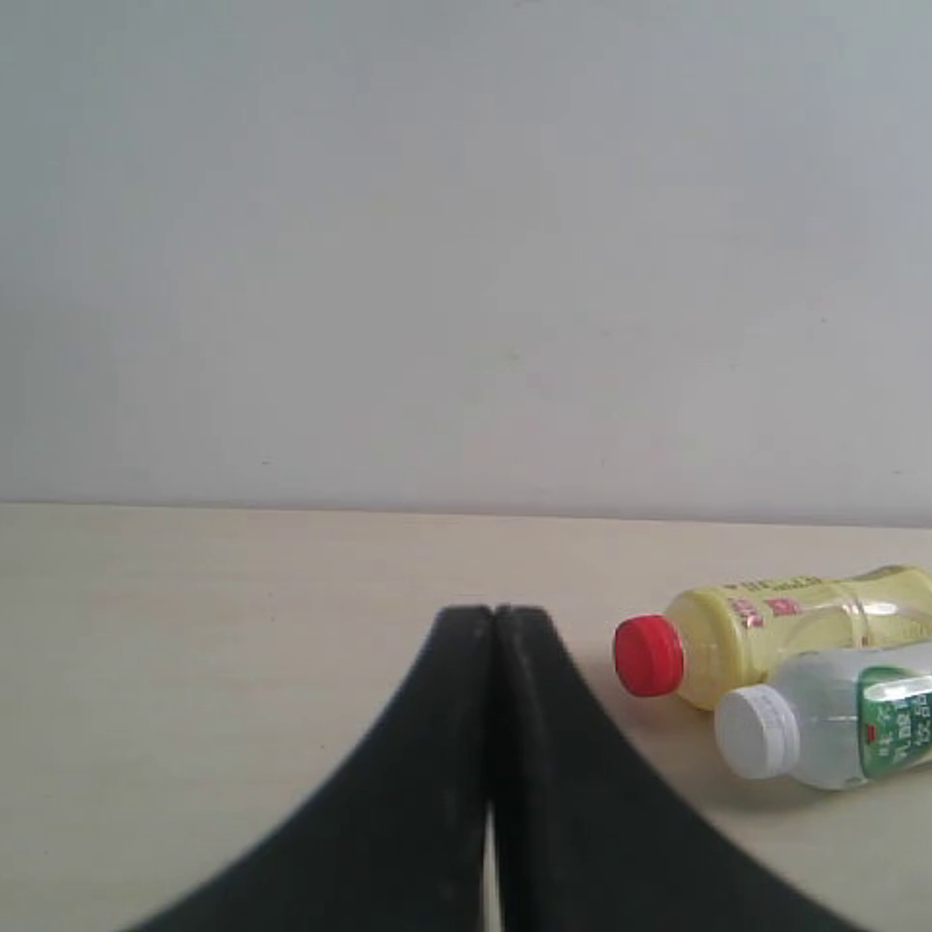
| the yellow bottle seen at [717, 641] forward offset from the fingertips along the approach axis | 318 mm. |
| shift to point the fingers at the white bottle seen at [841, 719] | Right 157 mm / down 207 mm. |
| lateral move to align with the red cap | Right 78 mm. |
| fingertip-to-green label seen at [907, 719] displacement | Right 191 mm / down 213 mm / forward 269 mm. |
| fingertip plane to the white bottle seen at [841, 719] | 260 mm. |
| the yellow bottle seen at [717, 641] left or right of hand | Right. |
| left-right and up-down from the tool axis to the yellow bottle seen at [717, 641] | Right 114 mm / down 204 mm. |
